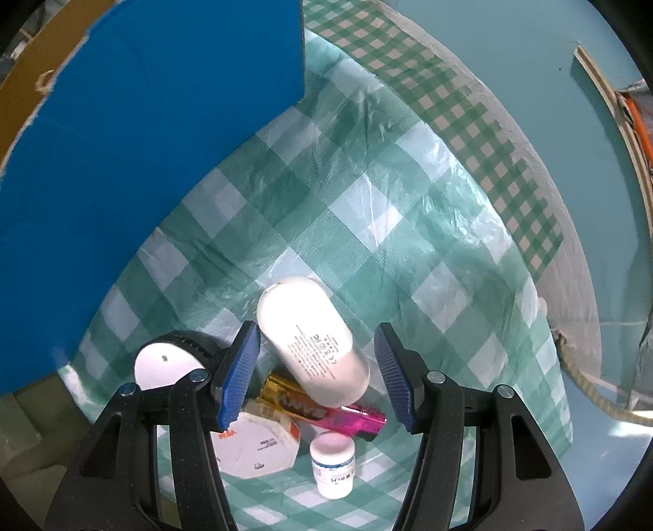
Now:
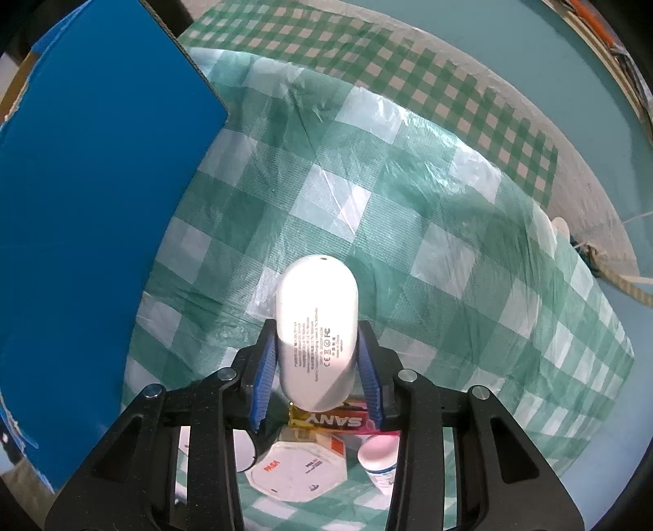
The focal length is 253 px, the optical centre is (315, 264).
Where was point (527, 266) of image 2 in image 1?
[505, 325]
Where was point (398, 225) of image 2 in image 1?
[415, 253]
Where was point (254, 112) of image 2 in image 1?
[327, 105]
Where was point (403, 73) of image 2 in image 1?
[451, 116]
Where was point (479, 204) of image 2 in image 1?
[484, 259]
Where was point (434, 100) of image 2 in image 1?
[468, 151]
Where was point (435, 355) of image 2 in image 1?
hidden
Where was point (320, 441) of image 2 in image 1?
[282, 423]
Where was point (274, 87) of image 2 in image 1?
[353, 91]
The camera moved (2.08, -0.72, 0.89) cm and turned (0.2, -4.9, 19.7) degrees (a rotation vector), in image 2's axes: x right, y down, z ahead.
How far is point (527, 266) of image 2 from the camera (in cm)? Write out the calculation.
Match in image 1: (505, 325)
Lens distortion: too large to triangulate
Estimated depth ≈ 11.7 cm
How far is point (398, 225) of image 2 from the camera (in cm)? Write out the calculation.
Match in image 1: (415, 253)
Lens distortion: small
Without the rotation = (415, 253) rotated by (-0.2, 4.9, -19.7) degrees = (431, 215)
Disparity in x = 431 - 398 = 33 px
Pixels from centre = 431 - 315 = 116 px
Depth = (focal length * move right - pixels from centre * move ahead) / disparity = (253 * 2.08 - 116 * 0.89) / 33 = (526.24 - 103.24) / 33 = 423 / 33 = 12.8 cm
